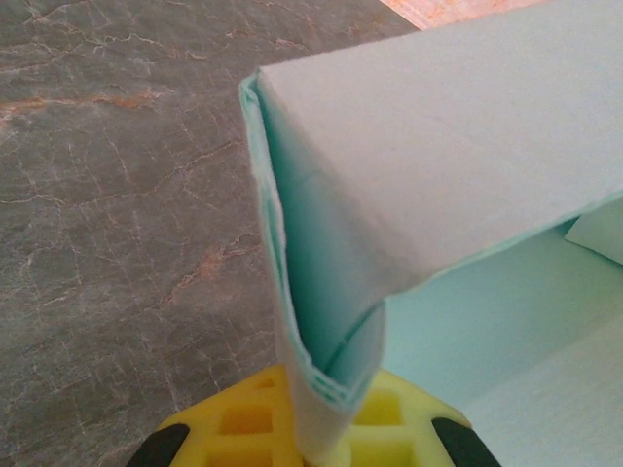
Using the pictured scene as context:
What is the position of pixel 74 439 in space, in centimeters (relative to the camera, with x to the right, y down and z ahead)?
(-9.0, 7.9, 14.7)

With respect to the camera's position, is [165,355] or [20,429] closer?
[20,429]

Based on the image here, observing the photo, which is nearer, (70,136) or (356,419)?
(356,419)

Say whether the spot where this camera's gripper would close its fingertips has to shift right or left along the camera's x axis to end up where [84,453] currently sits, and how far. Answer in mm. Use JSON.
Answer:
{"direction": "left", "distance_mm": 87}

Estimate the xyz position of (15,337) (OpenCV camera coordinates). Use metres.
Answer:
(-0.111, 0.039, 0.145)

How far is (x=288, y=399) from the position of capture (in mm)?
70

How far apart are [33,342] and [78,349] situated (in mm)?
16

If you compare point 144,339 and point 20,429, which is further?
point 144,339

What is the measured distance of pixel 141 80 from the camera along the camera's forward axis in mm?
218

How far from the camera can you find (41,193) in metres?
0.166

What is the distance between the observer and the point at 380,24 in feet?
1.510

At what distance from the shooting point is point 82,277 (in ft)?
0.545

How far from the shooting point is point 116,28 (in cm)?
21.8

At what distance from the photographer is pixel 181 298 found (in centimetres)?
19.2

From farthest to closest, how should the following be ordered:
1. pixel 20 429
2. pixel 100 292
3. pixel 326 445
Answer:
pixel 100 292 → pixel 20 429 → pixel 326 445

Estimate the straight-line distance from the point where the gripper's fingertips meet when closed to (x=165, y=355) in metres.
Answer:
0.110

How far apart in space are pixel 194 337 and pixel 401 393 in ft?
0.464

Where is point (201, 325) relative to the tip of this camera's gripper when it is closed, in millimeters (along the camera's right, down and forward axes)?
(-55, 12, 100)

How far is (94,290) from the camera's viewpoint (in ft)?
0.551

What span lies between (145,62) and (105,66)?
0.98 inches

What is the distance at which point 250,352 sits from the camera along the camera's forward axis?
20.7 centimetres

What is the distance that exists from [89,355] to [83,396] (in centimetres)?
1.6

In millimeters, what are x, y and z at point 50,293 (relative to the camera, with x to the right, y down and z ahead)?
(-106, 24, 157)

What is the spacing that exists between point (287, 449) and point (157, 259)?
0.505 ft

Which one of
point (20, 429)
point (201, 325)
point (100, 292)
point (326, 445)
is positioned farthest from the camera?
point (201, 325)

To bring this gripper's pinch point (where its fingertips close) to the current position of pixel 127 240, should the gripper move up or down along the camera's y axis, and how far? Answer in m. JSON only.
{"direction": "up", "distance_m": 0.032}
